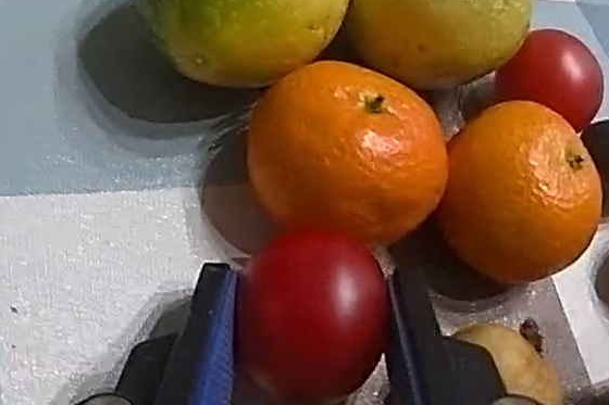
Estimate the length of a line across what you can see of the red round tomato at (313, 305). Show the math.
Physical size ≈ 3.1 cm
Edge pixels: (308, 402), (318, 230)
Size in the image = √((318 - 308)² + (402 - 230)²) = 172 px
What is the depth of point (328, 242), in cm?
11.7
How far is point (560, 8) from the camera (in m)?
0.228
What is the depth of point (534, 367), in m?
0.115
